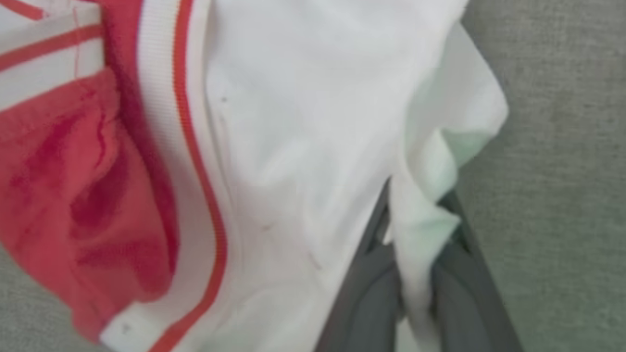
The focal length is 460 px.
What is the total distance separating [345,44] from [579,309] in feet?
0.299

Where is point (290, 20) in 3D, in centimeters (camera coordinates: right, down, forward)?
(-0.6, -4.0, 11.7)

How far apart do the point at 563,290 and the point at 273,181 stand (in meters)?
0.080

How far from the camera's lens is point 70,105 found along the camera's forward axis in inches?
4.61

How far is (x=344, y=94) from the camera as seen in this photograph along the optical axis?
0.372ft

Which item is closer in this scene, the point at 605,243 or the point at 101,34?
the point at 605,243

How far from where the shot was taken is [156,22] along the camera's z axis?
0.403 ft

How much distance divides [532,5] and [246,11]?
7.7cm

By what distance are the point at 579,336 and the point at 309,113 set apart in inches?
3.55

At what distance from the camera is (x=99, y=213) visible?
0.117 meters

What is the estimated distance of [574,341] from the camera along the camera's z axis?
0.106m

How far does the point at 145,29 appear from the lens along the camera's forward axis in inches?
4.86

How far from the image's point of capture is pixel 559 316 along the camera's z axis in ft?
0.354

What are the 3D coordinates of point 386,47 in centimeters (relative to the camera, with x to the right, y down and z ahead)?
(1.8, -3.2, 11.0)

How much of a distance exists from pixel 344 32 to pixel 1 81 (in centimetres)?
7.9

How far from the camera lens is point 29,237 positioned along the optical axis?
122 millimetres

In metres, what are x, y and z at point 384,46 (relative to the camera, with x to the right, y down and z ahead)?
(0.018, -0.032, 0.110)

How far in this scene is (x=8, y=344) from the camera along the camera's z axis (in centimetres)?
17.8
